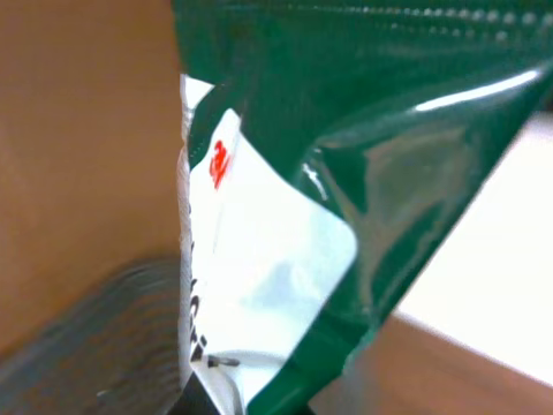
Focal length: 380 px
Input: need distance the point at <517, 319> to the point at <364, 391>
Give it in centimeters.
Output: 25.8 cm
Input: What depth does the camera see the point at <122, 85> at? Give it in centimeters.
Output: 48.2 cm
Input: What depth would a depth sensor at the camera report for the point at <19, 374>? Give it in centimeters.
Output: 40.5 cm
